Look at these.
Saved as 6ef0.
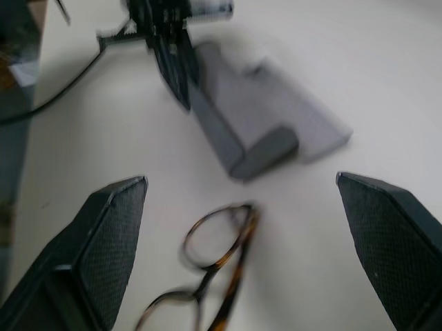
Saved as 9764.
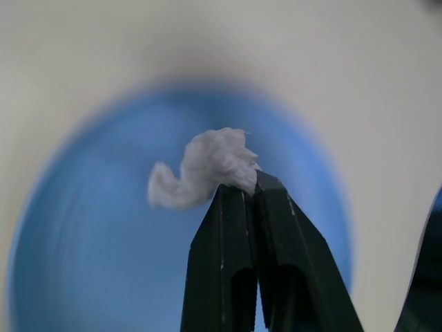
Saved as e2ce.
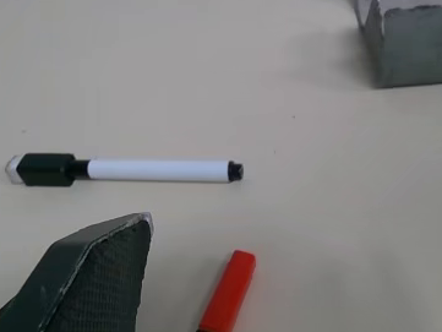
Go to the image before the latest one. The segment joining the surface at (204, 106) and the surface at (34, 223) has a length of 11 cm.
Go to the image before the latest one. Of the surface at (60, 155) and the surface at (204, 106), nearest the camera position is the surface at (60, 155).
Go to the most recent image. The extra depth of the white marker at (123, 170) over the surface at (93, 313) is 15 cm.
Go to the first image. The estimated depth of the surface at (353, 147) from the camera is 23 cm.
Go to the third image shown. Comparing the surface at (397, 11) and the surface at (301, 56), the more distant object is the surface at (301, 56).
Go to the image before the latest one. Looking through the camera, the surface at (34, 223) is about 13 cm away.
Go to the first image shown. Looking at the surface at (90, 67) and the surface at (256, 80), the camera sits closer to the surface at (256, 80).
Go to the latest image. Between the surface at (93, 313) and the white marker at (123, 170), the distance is 16 cm.
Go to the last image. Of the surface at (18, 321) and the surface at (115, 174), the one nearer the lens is the surface at (18, 321).
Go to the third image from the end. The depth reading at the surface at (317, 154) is 23 cm.
